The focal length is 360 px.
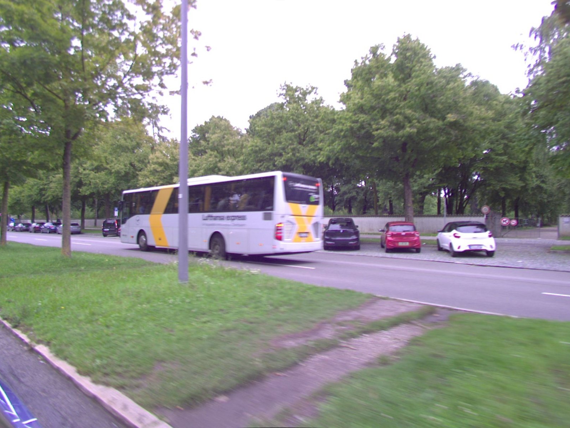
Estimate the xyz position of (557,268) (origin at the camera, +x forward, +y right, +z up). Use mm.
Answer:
(12329, 9384, -1824)

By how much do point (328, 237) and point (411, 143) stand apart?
40.5 ft

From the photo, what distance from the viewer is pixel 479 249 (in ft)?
49.7

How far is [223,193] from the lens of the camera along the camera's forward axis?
16.9 metres

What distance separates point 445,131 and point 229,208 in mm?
11751

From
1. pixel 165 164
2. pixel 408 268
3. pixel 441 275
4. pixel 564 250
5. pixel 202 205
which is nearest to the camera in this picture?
pixel 441 275

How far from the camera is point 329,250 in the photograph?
37.8ft

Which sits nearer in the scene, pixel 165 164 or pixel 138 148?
pixel 165 164

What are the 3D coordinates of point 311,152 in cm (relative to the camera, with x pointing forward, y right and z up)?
(2298, 169, 384)

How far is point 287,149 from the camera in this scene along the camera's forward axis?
904 inches

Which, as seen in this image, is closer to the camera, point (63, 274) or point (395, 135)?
point (63, 274)

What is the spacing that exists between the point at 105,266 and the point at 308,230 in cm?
596

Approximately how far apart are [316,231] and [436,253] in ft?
28.4

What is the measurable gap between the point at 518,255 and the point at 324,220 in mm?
9749

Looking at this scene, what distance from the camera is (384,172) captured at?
2232 centimetres

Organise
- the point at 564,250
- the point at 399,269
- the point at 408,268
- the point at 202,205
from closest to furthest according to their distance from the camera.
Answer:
the point at 399,269
the point at 408,268
the point at 202,205
the point at 564,250

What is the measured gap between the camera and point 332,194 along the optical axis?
11.9m

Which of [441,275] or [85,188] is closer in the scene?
[441,275]

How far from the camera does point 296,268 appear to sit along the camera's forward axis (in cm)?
1132

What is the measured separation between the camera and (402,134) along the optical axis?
17296 mm

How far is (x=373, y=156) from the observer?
70.6ft

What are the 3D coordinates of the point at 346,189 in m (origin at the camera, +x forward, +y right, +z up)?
(12.44, 2.13, 0.82)

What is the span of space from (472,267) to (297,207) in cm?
660
